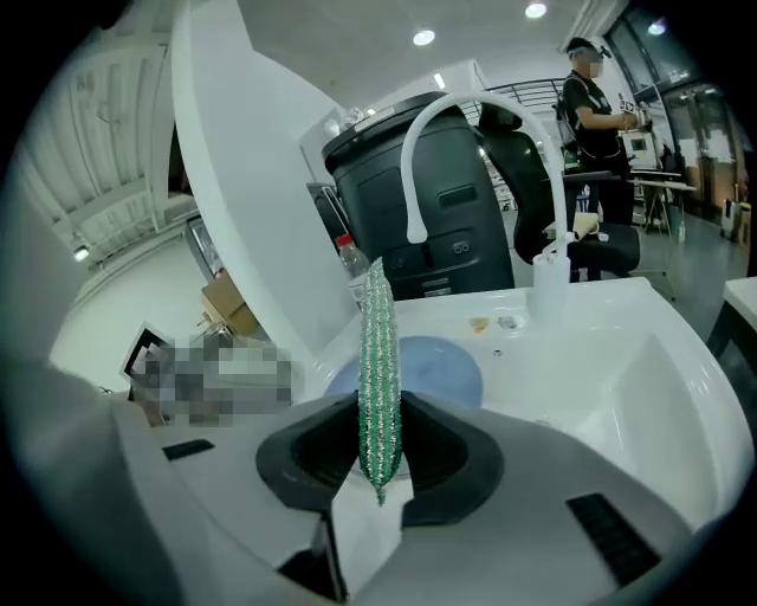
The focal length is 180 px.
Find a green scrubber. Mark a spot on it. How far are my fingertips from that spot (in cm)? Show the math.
Where the fingertips would meet: pixel (369, 387), depth ≈ 10.7 cm
Green scrubber: pixel (376, 354), depth ≈ 9.9 cm
Forward = object depth - fingertip depth = 9.9 - 10.7 = -0.8 cm
Right of the fingertips ≈ 0.5 cm
Down from the fingertips ≈ -2.4 cm
Straight-line distance = √(forward² + right² + down²) = √((-0.8)² + 0.5² + (-2.4)²) = 2.6 cm
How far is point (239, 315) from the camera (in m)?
1.024
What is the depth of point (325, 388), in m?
0.312
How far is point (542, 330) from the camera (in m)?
0.232
